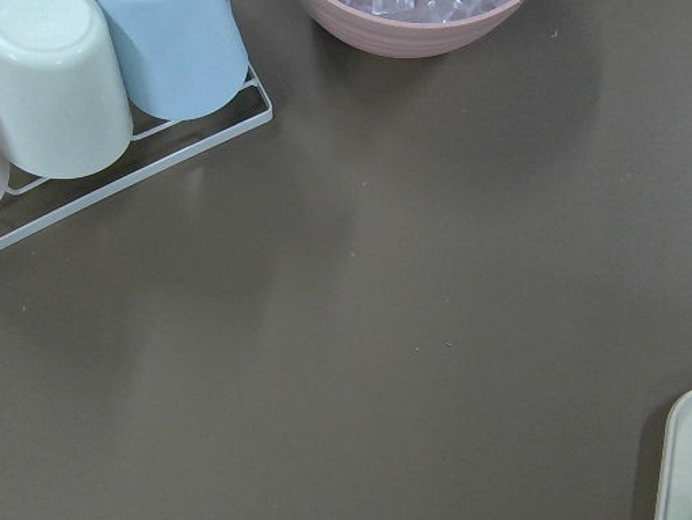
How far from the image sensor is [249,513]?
1.296 feet

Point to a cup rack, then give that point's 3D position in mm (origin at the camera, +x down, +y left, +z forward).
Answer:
(126, 180), at (-55, 152, 436)

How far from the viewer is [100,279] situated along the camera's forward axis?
1.393ft

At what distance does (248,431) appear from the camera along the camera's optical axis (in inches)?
16.03

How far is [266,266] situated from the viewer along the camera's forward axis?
0.434 meters

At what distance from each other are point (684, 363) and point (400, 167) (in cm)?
23.9

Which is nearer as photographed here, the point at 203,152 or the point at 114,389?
the point at 114,389

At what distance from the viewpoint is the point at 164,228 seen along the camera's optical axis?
1.431 feet

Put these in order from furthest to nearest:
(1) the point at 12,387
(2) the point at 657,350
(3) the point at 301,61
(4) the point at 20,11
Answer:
1. (3) the point at 301,61
2. (2) the point at 657,350
3. (1) the point at 12,387
4. (4) the point at 20,11

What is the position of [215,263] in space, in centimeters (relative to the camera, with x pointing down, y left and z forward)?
(0.2, 9.0, 43.3)

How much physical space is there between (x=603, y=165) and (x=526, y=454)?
0.216 meters

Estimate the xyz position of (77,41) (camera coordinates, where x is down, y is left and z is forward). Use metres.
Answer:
(-0.103, 0.126, 0.295)

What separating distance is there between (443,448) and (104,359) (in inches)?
9.08

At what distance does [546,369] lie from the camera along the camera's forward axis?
0.430 m

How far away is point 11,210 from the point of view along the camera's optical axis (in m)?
0.430

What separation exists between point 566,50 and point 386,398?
298 millimetres

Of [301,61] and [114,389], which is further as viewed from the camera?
[301,61]

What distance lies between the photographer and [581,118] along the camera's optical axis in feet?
1.563
